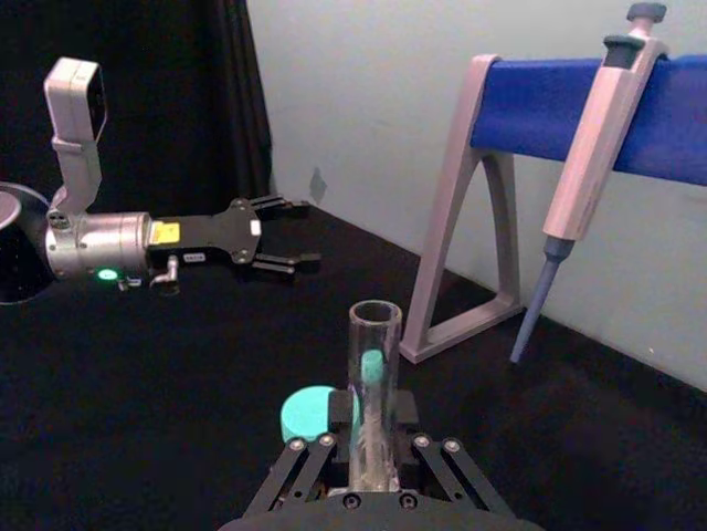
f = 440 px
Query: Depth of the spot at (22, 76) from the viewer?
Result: 29.2 inches.
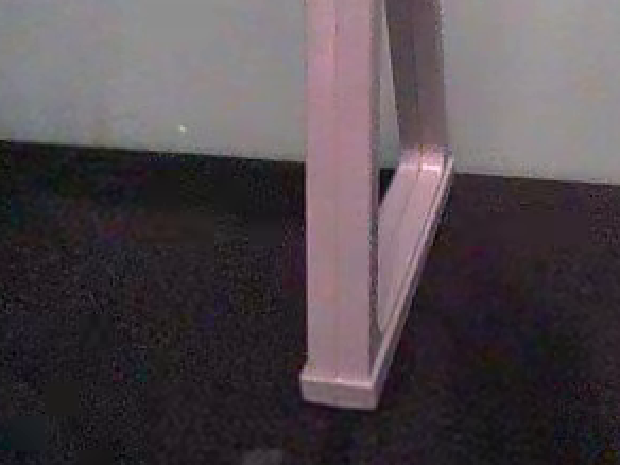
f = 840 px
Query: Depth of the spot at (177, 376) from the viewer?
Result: 11.7 inches.
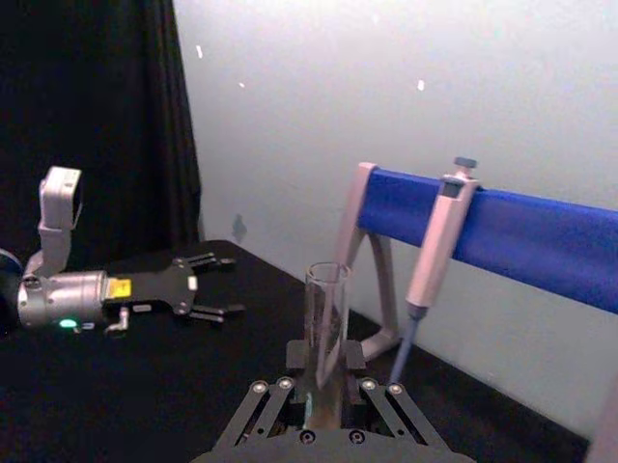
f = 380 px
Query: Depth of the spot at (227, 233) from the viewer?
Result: 37.7 inches.
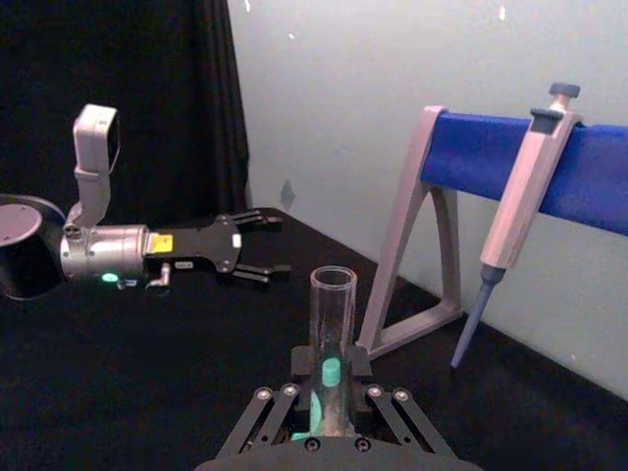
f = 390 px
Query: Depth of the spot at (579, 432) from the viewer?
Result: 13.5 inches.
